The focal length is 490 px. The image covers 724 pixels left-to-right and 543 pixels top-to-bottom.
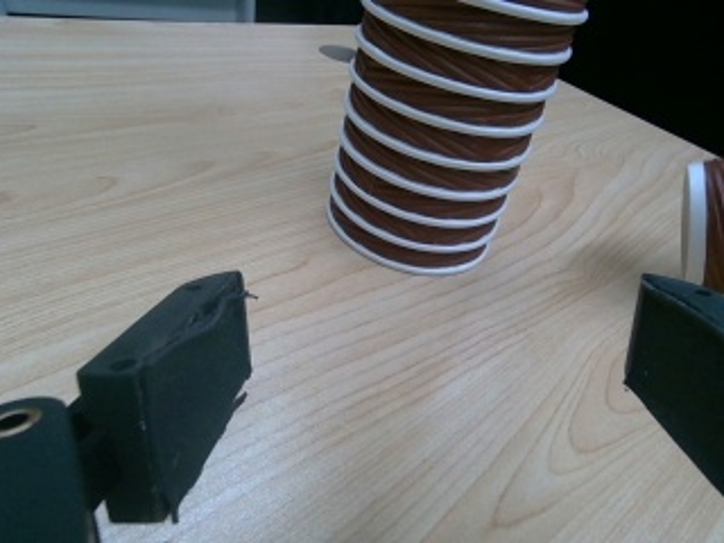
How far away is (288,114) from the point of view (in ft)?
1.108

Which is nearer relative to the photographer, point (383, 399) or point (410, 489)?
point (410, 489)

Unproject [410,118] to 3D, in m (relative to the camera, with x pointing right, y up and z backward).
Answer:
(0.019, 0.060, -0.191)

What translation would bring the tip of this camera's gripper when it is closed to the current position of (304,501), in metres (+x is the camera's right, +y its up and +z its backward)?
(-0.033, -0.058, -0.029)

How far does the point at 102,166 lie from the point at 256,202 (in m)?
0.077

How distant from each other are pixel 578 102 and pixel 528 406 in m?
0.424

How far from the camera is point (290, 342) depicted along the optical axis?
18.6cm

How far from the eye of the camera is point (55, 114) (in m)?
0.278

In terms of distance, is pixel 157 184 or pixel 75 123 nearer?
pixel 157 184

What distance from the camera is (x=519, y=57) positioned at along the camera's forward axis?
16.9cm

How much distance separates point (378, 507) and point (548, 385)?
0.288ft

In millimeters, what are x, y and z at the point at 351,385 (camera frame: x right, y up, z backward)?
(-3, -41, -176)

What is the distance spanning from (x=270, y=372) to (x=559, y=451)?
10.6cm

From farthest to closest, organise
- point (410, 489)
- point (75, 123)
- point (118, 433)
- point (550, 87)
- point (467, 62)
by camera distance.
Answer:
point (75, 123) → point (550, 87) → point (467, 62) → point (410, 489) → point (118, 433)

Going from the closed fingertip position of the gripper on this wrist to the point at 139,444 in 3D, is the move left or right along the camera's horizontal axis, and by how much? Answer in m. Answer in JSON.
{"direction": "left", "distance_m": 0.046}

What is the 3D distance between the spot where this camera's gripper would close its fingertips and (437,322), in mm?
98

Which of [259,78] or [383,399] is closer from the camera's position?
[383,399]

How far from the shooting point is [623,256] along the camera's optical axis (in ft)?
0.921

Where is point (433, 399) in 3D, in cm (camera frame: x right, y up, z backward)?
(2.6, -4.7, -17.7)

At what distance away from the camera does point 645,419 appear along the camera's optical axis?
0.187 m

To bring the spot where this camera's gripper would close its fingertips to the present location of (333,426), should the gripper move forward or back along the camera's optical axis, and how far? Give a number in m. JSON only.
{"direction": "forward", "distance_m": 0.049}

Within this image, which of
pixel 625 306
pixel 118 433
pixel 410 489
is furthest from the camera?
pixel 625 306

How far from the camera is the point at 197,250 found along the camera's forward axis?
0.707 ft

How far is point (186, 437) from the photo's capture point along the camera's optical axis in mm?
75

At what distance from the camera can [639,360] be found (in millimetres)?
89

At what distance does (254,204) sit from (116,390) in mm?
193
